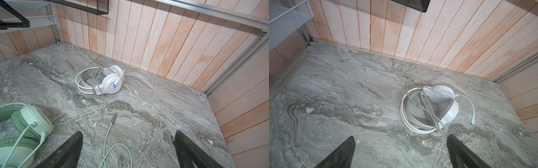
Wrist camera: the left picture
(1) how far is the plug near (113, 117) off the gripper centerline, left or right?
Solution: Left: 5.0 cm
(2) How far is the mint green headset near (33, 116) beyond where the jaws currently end, along the gripper axis?
Solution: Roughly 12.0 cm
(3) Which way should the end effector shift to line up with the mint green headset near (33, 116), left or right?
Solution: Left
(4) So how far away from us is the plug near (113, 117) in this picture?
Solution: Roughly 36.3 cm
